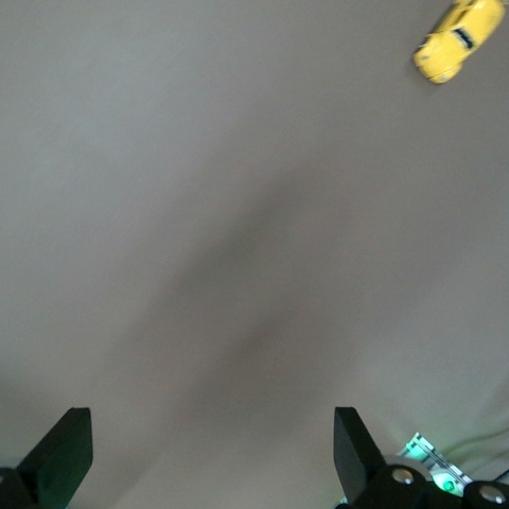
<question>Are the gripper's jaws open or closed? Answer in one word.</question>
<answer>Open</answer>
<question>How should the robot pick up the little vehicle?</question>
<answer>Grip it gently by its two long sides so it doesn't roll away.</answer>
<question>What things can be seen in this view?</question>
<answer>Toy car, gripper fingers, green-lit device, plain grey surface</answer>
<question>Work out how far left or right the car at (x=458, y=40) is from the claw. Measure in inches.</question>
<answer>9in to the right</answer>
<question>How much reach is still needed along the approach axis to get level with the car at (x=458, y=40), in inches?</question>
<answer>11in</answer>
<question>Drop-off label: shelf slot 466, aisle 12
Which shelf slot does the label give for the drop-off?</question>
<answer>Slot 466</answer>
